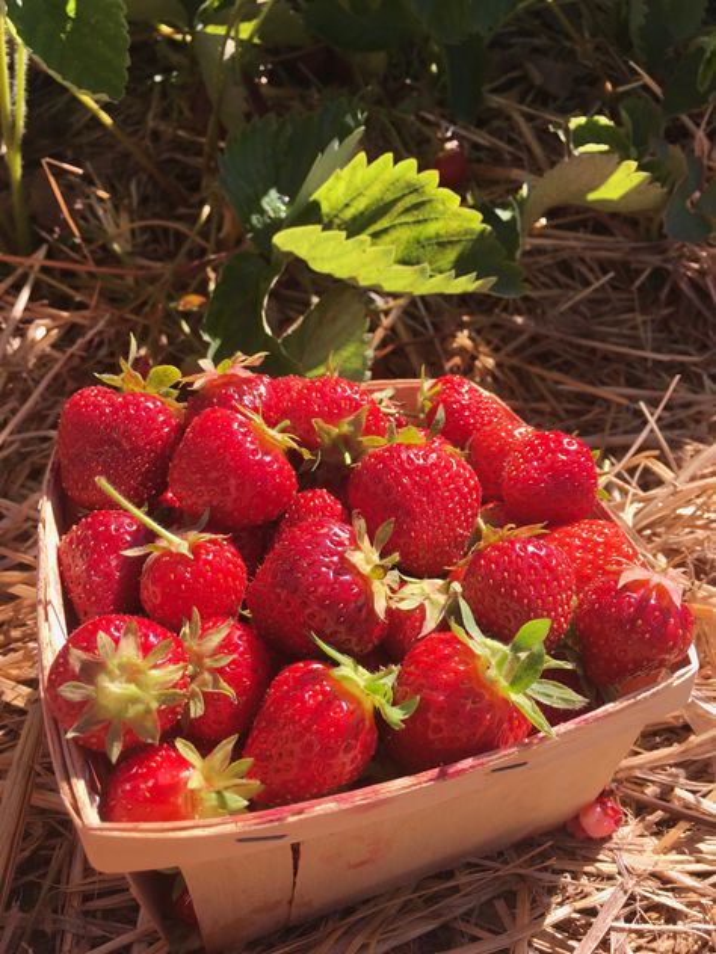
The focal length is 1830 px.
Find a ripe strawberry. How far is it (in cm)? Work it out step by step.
Position in the image: (472, 695)
Endpoints: (387, 738), (544, 657)
Size in pixels = sqrt((544 - 387)^2 + (738 - 657)^2) = 177 px
Physical size ≈ 3.9 cm
Distance = focal length * physical size / size in pixels = 1830 * 3.9 / 177 = 40.3 cm
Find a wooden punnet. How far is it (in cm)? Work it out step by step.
Position in the image: (342, 824)
Endpoints: (70, 806), (609, 779)
Size in pixels = sqrt((609 - 70)^2 + (806 - 779)^2) = 540 px
Physical size ≈ 12.4 cm
Distance = focal length * physical size / size in pixels = 1830 * 12.4 / 540 = 42.0 cm
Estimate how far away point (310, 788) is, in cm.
39.8
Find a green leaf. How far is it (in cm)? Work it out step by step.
Position in the image: (398, 231)
Endpoints: (307, 210), (515, 267)
Size in pixels = sqrt((515 - 307)^2 + (267 - 210)^2) = 216 px
Physical size ≈ 6.9 cm
Distance = focal length * physical size / size in pixels = 1830 * 6.9 / 216 = 58.5 cm
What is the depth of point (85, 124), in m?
0.697
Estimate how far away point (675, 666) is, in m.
0.433
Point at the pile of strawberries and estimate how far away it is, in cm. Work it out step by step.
Position in the image: (328, 586)
Endpoints: (70, 590), (672, 581)
Size in pixels = sqrt((672 - 70)^2 + (590 - 581)^2) = 602 px
Physical size ≈ 14.0 cm
Distance = focal length * physical size / size in pixels = 1830 * 14.0 / 602 = 42.6 cm
